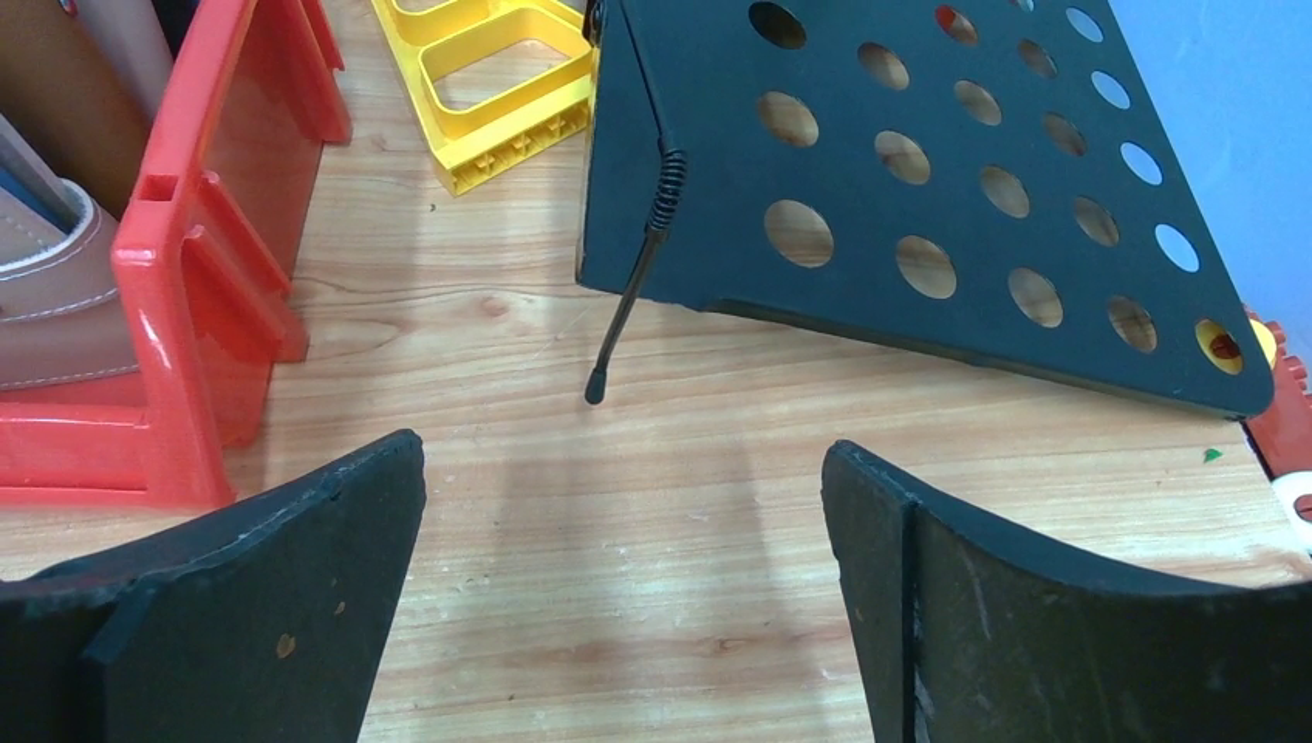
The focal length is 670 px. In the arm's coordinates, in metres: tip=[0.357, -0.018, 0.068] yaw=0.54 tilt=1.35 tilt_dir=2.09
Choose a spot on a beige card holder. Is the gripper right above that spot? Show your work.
Beige card holder: at (65, 341)
Where the gripper would land: (610, 513)
Offset right in the picture ≈ -0.143 m
Offset up in the picture ≈ 0.030 m
Picture right, in the arm's axes = (cos(yaw), sin(yaw)) = (cos(0.54), sin(0.54)) = (0.858, 0.514)
Picture up, in the arm's axes = (-sin(yaw), cos(yaw)) = (-0.514, 0.858)
Move = offset right × picture right + offset up × picture up = -0.143 × (0.858, 0.514) + 0.030 × (-0.514, 0.858) = (-0.138, -0.048) m
Target = tip + move = (0.357, -0.018) + (-0.138, -0.048) = (0.219, -0.066) m
Length of the move = √((-0.138)² + (-0.048)²) = 0.146 m
Lined up (within 0.02 m)? 0.146 ≥ 0.02, so no
